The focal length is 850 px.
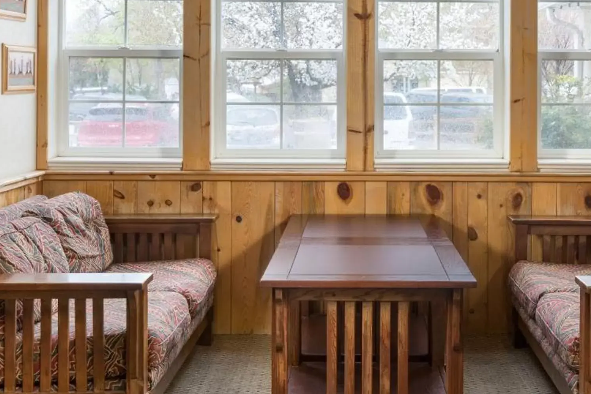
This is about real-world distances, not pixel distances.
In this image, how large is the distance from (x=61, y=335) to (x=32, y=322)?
0.13 m

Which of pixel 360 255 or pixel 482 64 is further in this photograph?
pixel 482 64

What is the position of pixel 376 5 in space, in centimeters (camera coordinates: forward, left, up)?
(455, -44, 104)

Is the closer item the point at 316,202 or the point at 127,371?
the point at 127,371

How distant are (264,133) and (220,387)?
1.49 metres

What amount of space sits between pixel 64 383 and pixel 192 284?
1.01 meters

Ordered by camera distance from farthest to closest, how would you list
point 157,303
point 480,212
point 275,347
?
1. point 480,212
2. point 157,303
3. point 275,347

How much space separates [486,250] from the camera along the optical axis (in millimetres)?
4523

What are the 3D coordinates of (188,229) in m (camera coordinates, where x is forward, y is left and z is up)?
(4.50, 0.55, -0.17)

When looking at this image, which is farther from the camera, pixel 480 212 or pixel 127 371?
pixel 480 212

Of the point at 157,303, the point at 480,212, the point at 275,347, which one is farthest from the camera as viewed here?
the point at 480,212

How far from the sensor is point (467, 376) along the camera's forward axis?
391 centimetres

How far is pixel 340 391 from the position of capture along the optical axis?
3473 mm

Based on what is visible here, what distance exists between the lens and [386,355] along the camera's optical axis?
300 centimetres

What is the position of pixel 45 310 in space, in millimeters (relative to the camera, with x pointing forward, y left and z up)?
(3012, 854, -387)

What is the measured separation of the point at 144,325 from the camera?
3004 mm

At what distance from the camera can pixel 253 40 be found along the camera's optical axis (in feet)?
15.3

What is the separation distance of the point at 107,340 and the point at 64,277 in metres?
0.27

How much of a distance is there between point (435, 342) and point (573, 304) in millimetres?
1070

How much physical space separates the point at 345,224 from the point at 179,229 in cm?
90

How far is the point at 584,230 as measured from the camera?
4.30 m

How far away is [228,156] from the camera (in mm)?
4708

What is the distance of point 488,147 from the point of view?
4621 mm
